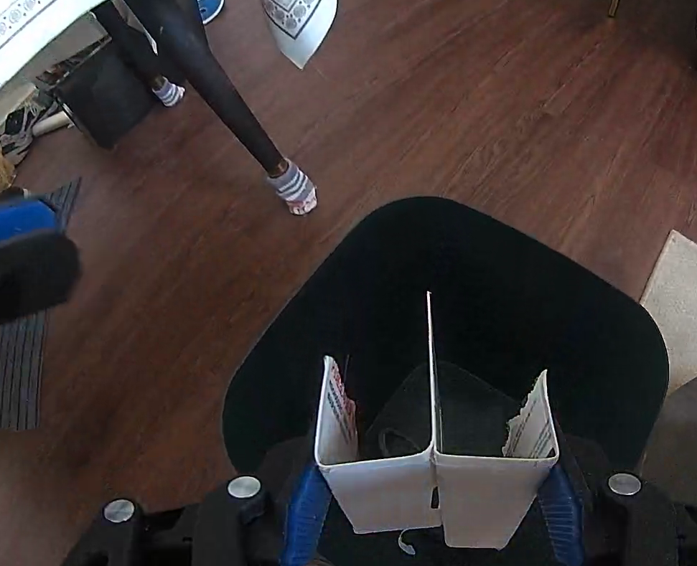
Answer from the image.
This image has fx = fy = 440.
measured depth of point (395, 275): 34.7 cm.
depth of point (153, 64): 82.5 cm.
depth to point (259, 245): 66.2 cm.
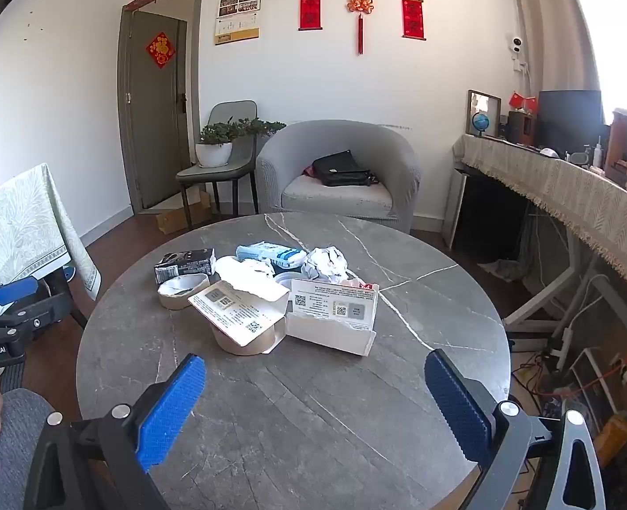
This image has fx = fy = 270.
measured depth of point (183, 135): 250.7 cm.
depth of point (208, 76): 147.3 cm.
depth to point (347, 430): 15.5 cm.
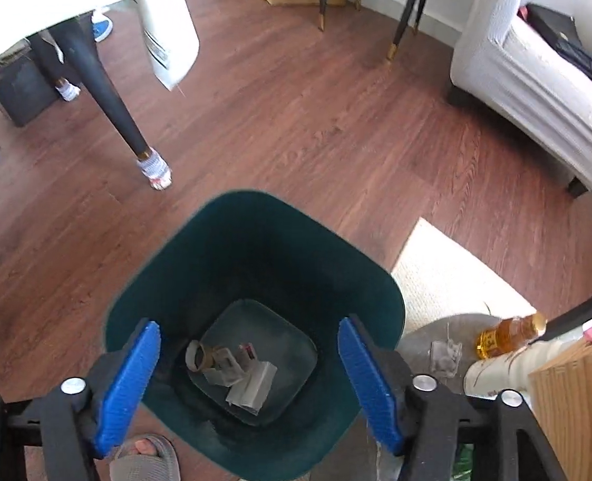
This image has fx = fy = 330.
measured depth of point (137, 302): 26.8 cm.
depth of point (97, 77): 37.4 cm.
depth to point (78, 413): 5.6 cm.
